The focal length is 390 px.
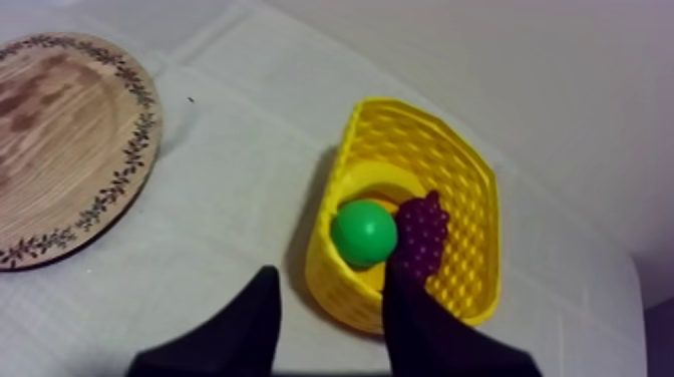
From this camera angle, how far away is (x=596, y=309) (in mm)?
536

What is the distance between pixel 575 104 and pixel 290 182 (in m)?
0.459

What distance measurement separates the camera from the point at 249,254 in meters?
0.347

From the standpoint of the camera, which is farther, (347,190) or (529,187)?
(529,187)

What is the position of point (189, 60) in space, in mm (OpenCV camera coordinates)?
(-195, -158, 430)

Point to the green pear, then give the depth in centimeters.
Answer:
(364,233), 34.9 centimeters

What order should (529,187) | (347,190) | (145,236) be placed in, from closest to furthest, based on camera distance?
(145,236) → (347,190) → (529,187)

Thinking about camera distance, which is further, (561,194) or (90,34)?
(561,194)

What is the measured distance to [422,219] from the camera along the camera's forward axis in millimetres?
393

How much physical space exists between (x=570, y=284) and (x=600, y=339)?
11.6 centimetres

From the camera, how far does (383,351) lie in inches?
13.85

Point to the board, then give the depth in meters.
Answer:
(61, 140), 0.309 meters

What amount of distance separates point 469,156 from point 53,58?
1.624ft

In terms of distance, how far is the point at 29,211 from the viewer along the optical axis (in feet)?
0.858

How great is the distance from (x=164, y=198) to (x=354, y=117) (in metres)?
0.190

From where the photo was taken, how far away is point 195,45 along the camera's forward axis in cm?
44.8

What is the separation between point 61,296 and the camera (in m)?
0.248

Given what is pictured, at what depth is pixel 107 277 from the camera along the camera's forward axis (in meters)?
0.276

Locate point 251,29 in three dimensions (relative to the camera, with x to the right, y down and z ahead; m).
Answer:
(-0.136, -0.226, 0.504)

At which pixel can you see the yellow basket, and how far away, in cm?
(472, 170), 41.2 cm
